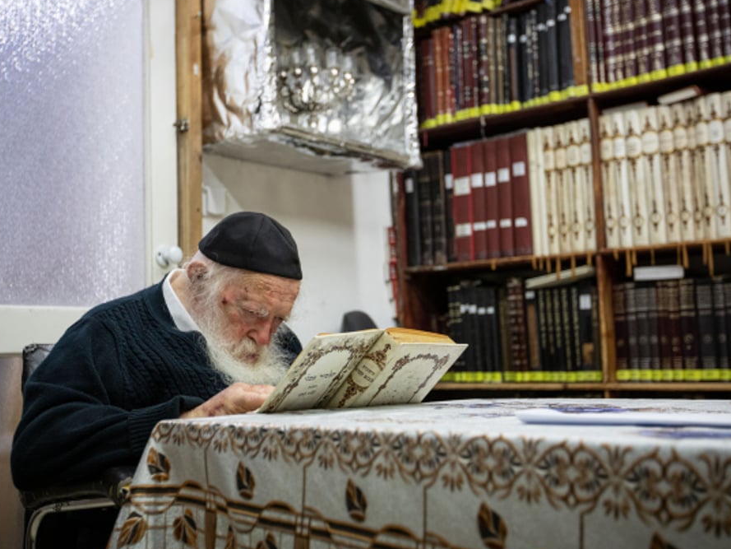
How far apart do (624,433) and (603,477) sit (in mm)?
77

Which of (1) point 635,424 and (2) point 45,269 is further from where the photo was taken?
(2) point 45,269

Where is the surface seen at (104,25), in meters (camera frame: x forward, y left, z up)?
(2.45, 0.87, 0.82)

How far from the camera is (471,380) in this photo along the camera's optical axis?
118 inches

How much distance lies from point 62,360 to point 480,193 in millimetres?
1999

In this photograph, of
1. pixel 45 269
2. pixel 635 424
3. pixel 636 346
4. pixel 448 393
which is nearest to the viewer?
pixel 635 424

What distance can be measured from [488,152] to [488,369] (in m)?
0.85

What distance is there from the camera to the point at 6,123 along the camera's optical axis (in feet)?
7.02

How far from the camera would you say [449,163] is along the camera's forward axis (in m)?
3.11

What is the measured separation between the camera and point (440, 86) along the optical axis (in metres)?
3.12

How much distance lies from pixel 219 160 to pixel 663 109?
158 centimetres

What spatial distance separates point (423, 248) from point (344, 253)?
34 cm

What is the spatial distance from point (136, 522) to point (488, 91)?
94.1 inches

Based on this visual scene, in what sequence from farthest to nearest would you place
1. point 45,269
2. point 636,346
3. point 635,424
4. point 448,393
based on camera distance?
point 448,393
point 636,346
point 45,269
point 635,424

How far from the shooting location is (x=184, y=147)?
258cm

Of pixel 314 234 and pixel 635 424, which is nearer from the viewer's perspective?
pixel 635 424

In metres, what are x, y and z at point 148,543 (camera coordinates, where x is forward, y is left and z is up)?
(1.00, 0.29, -0.36)

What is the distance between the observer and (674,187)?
2.59 metres

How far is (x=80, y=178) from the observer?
2.34 meters

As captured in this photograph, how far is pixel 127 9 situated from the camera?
8.31ft

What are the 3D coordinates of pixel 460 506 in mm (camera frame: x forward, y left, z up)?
(776, -96, -237)

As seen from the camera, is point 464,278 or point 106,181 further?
point 464,278

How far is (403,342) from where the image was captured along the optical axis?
124cm
